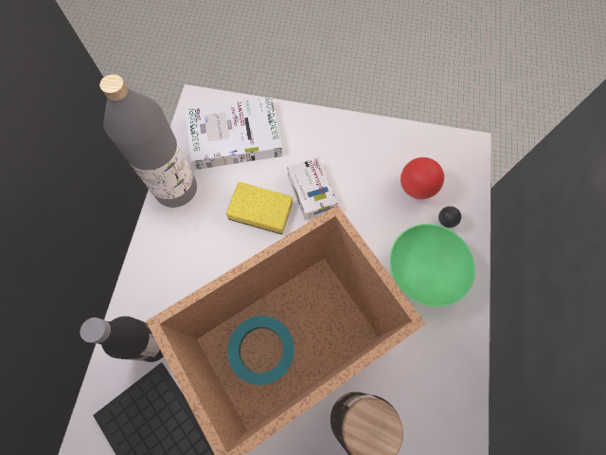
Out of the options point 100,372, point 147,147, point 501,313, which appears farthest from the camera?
point 501,313

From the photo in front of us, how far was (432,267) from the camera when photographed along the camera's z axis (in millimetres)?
774

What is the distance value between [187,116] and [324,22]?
1649 millimetres

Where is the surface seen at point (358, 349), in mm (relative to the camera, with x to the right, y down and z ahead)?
(99, 217, 719)

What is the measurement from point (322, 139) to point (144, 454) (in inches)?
26.20

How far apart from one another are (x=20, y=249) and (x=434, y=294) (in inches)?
31.42

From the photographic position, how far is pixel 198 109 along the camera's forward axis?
850 millimetres

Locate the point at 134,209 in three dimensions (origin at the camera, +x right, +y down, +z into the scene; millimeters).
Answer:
(-516, -57, 1237)

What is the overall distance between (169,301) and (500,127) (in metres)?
1.85

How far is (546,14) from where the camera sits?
7.389 feet

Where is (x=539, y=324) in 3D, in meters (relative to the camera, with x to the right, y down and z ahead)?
(0.462, 0.190, 0.788)

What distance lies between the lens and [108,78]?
53.4cm

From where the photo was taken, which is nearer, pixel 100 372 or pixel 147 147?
pixel 147 147

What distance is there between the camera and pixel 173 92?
2005 millimetres

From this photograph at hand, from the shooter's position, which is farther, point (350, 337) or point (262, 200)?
point (262, 200)

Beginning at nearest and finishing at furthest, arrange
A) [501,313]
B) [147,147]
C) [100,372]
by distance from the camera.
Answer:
[147,147]
[100,372]
[501,313]

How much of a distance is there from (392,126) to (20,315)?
2.849 feet

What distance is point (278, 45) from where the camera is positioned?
212.7 cm

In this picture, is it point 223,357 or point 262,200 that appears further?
point 262,200

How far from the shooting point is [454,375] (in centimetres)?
71.0

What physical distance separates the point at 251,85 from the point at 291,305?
156.6 cm

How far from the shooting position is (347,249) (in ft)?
1.99

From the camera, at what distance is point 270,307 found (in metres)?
0.74
